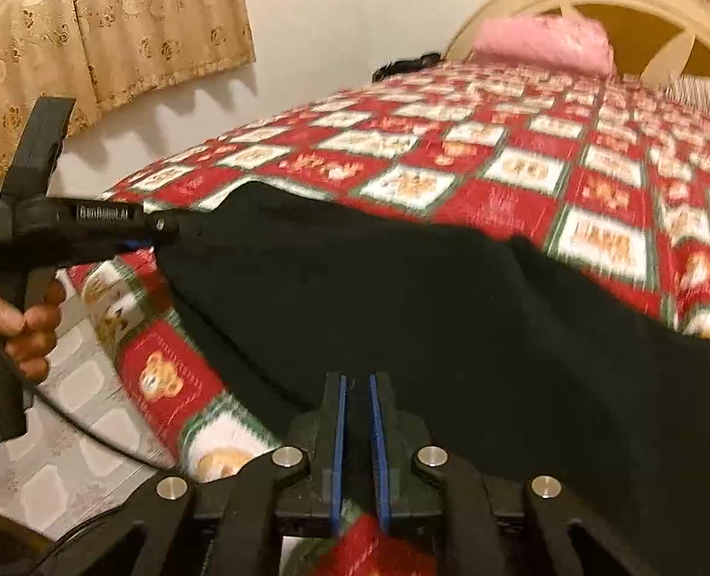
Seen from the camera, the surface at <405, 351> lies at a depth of 0.144 m.
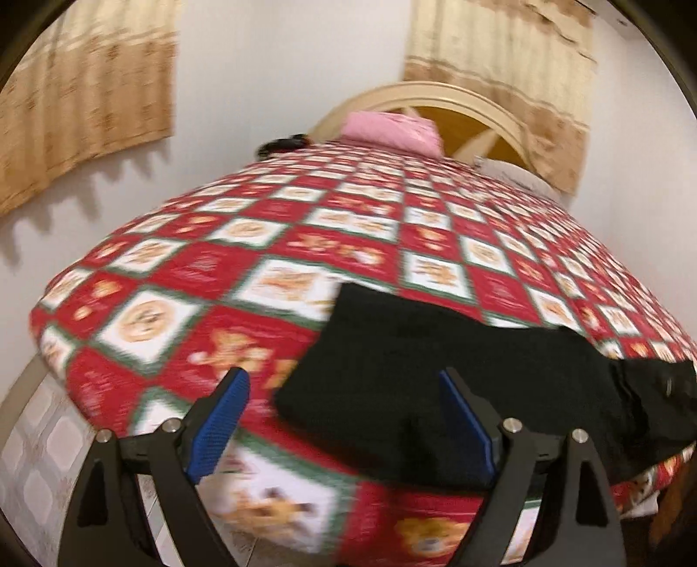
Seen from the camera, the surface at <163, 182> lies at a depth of 1.113 m.
